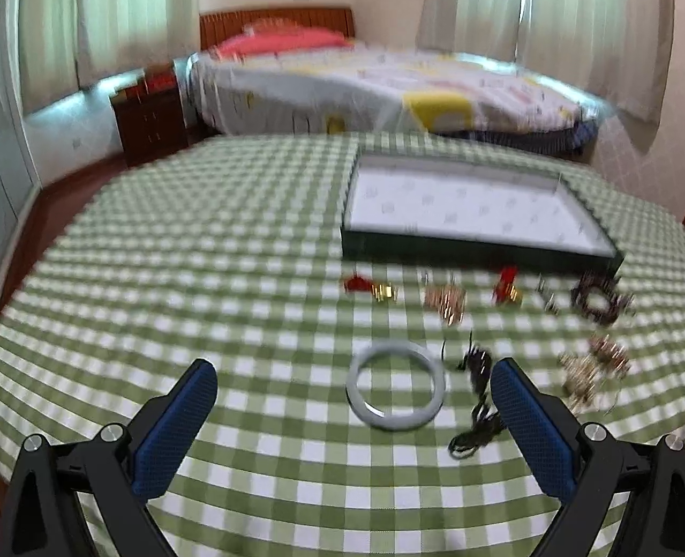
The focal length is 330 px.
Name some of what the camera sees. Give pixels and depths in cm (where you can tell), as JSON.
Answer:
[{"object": "checked counter", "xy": [258, 246], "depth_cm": 34.1}, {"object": "pale bangle", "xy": [395, 384]}]

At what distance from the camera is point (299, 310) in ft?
0.909

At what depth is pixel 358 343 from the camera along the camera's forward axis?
9.93 inches

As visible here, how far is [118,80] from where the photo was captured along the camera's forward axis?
1.574m

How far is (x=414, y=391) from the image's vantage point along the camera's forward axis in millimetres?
221

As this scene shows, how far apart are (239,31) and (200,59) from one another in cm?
46.1

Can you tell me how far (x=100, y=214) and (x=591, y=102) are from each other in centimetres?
206.4

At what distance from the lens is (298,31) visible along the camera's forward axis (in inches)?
71.08

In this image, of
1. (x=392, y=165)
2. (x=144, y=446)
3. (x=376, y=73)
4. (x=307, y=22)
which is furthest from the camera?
(x=307, y=22)

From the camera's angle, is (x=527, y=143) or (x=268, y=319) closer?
(x=268, y=319)

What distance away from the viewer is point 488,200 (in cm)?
41.7

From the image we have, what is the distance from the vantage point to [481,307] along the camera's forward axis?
27.7cm

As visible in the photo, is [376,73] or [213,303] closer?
[213,303]

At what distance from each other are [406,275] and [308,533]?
0.768ft

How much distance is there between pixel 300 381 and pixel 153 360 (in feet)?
0.410

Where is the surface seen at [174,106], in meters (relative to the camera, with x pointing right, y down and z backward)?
(-1.082, -1.084, -1.701)

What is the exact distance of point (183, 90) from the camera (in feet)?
6.129

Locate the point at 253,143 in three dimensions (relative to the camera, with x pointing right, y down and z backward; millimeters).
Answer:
(-169, -251, -566)
